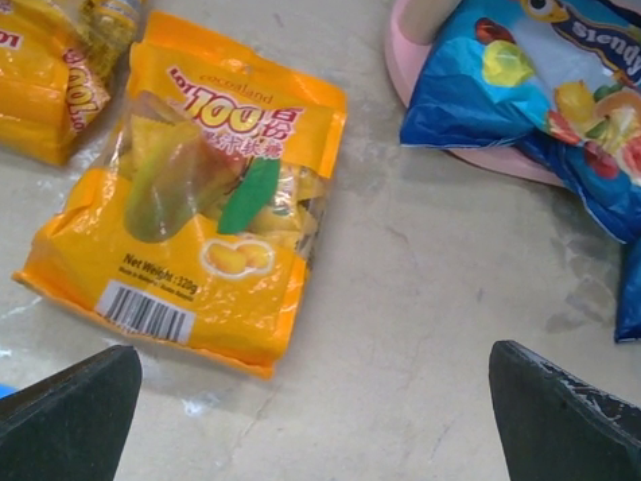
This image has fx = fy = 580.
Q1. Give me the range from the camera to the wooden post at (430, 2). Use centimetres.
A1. Estimated at 36.8 cm.

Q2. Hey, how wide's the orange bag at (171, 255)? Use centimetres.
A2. About 11.0 cm across.

